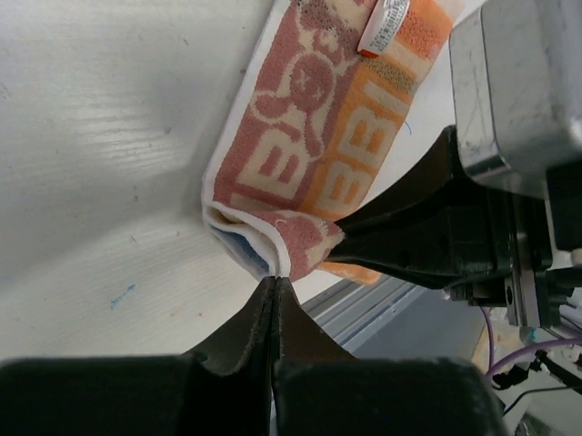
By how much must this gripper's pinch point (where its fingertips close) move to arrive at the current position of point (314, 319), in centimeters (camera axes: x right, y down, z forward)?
(2.4, 6.5, 17.4)

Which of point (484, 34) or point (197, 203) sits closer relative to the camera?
point (484, 34)

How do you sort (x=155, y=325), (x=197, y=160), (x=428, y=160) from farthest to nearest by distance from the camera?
(x=155, y=325)
(x=197, y=160)
(x=428, y=160)

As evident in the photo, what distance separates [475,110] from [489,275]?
0.064 meters

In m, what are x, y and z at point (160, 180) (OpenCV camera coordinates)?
(-0.067, -0.020, 0.174)

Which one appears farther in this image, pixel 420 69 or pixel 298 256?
pixel 420 69

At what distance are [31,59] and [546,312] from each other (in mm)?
193

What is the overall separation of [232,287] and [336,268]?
0.231ft

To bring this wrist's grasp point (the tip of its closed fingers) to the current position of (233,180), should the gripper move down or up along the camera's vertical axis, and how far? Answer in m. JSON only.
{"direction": "up", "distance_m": 0.046}

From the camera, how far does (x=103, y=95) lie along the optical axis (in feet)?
0.470

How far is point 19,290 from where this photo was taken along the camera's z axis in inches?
5.87

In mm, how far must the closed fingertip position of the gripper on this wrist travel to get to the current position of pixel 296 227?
30

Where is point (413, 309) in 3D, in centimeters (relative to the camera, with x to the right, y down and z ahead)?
(16.1, 12.3, 49.0)

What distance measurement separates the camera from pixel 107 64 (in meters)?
0.140

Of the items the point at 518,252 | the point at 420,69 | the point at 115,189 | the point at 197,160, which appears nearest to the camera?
the point at 518,252

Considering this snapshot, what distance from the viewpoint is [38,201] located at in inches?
5.58

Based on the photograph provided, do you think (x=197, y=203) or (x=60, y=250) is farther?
(x=197, y=203)

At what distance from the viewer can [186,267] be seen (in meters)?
0.205

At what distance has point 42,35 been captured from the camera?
0.124 m

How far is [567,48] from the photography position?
60 mm

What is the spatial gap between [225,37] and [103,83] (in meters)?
0.062

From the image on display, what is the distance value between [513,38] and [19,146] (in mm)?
159

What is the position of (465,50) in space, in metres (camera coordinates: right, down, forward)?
(0.039, -0.039, 0.081)

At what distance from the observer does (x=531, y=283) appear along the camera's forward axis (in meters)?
0.112

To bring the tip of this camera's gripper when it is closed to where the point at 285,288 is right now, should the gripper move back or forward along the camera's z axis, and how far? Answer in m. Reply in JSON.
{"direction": "back", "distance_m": 0.023}

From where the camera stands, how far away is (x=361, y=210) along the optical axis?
185 mm

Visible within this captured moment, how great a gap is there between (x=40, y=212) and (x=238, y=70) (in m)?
0.112
